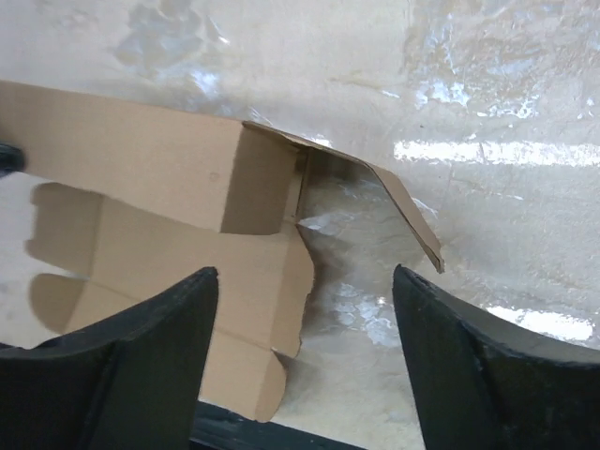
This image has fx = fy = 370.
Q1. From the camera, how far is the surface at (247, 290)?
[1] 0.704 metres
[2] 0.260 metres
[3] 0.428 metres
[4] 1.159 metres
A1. 2

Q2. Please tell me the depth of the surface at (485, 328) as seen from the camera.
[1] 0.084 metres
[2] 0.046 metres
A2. 1

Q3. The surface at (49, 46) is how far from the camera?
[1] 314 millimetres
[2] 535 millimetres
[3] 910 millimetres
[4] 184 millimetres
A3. 1

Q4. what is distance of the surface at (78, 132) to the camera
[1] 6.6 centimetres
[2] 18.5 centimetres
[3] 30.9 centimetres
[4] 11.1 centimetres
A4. 2

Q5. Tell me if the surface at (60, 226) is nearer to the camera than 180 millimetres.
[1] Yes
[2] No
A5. 2

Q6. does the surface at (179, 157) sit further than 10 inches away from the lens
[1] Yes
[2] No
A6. 2

